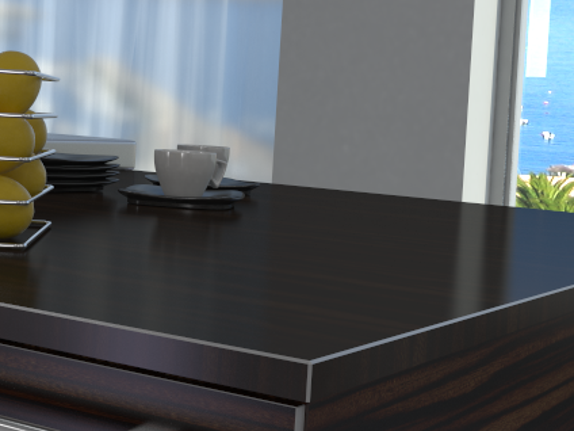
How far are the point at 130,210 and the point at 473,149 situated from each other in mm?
2929

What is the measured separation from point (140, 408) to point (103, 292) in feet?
0.43

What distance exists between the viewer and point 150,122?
4.89m

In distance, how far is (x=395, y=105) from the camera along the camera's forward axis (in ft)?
13.8

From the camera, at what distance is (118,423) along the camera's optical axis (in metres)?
0.65

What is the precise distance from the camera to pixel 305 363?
591 mm

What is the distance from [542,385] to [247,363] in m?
0.38

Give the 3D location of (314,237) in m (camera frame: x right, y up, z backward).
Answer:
(0.03, -0.02, -1.19)

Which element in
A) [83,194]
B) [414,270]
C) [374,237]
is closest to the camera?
[414,270]

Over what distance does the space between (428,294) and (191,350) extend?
0.27 meters

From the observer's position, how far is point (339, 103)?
4.33 m

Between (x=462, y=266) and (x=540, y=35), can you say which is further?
(x=540, y=35)

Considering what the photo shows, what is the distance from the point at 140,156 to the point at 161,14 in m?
0.59

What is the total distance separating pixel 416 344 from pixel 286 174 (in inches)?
148

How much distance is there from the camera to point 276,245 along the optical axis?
109 cm

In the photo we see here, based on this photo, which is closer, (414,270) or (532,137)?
(414,270)

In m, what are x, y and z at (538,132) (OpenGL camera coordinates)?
(0.88, 0.29, -4.26)

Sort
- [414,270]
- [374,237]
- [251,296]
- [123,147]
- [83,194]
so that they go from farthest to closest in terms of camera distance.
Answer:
[123,147]
[83,194]
[374,237]
[414,270]
[251,296]

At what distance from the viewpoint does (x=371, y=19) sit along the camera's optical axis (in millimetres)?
4253

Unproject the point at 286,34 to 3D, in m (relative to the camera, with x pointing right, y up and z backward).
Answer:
(0.00, 0.67, -4.43)

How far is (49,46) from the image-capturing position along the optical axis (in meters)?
5.06

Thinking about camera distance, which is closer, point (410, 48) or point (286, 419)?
point (286, 419)

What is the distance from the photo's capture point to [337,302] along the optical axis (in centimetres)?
78
